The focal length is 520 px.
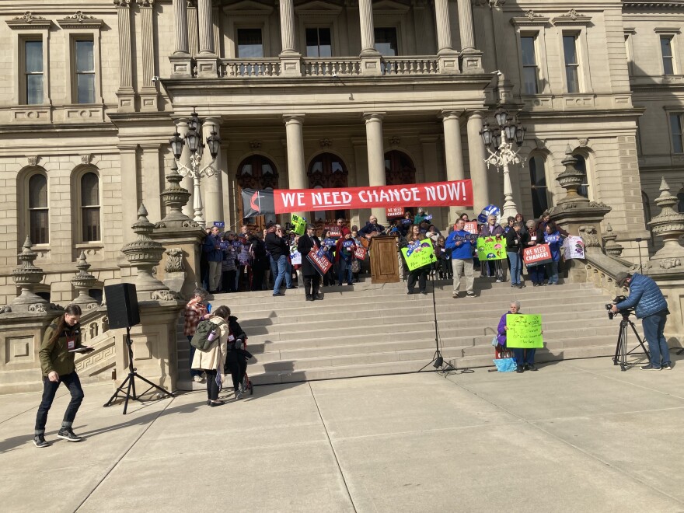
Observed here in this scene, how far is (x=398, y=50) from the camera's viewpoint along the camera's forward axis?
27.0m

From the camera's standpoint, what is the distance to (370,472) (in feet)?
16.0

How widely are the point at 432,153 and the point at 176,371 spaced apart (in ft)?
63.9

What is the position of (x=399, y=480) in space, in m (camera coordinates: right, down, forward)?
(0.51, 1.99, 4.64)

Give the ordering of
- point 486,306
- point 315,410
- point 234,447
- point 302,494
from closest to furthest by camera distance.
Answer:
1. point 302,494
2. point 234,447
3. point 315,410
4. point 486,306

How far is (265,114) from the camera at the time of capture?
73.1 feet

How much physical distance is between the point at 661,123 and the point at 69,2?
3636 cm

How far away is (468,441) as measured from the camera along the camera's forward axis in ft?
18.6

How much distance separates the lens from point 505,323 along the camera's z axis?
32.4 feet

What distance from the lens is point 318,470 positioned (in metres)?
5.01

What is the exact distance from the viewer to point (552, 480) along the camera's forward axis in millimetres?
4473

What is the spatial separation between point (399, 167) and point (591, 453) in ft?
73.7

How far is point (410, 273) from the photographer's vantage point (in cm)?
1327

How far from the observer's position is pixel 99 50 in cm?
2572

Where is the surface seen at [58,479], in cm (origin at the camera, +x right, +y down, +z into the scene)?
(-280, 221, 518)

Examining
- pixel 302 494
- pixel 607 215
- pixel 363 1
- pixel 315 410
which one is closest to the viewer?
pixel 302 494

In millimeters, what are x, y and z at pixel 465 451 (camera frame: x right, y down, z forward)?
(1262, 1981, 5336)

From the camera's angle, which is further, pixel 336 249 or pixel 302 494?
pixel 336 249

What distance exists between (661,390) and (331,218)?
744 inches

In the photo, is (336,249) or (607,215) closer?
(336,249)

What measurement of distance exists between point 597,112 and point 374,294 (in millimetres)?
20639

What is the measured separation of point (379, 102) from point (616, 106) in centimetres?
1412

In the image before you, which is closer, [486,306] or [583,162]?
[486,306]
